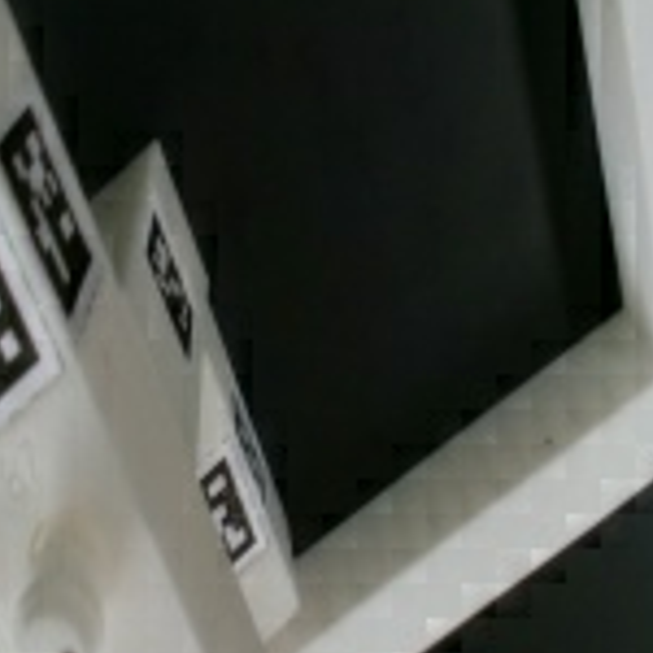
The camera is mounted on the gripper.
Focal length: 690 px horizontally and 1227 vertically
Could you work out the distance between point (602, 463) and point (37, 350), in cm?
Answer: 17.4 centimeters
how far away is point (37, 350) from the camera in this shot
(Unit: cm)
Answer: 11.8 centimeters
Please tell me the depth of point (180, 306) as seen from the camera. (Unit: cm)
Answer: 18.8 centimeters
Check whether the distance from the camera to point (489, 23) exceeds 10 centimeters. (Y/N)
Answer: Y
